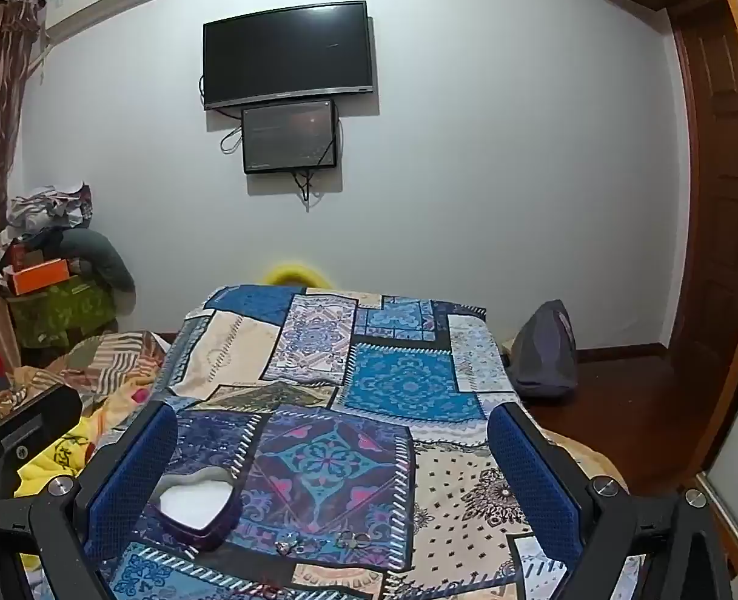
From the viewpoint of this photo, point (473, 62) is 1.34m away.
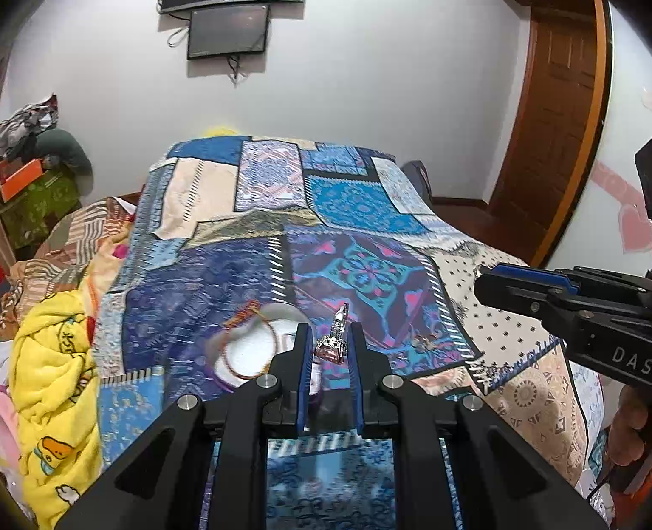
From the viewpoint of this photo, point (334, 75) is 1.14m away.
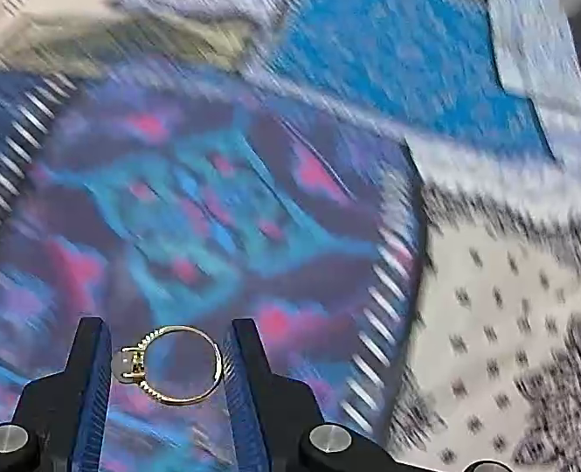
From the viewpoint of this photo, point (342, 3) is 0.53m away.
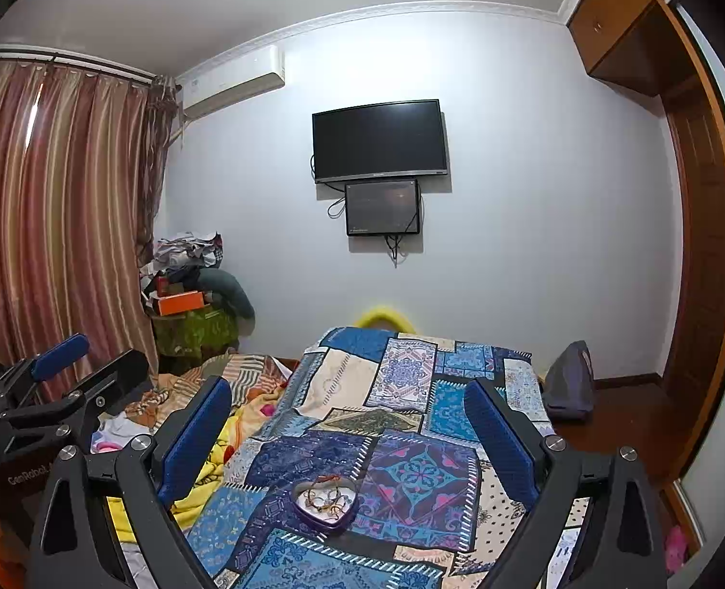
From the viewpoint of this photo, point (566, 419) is 1.18m away.
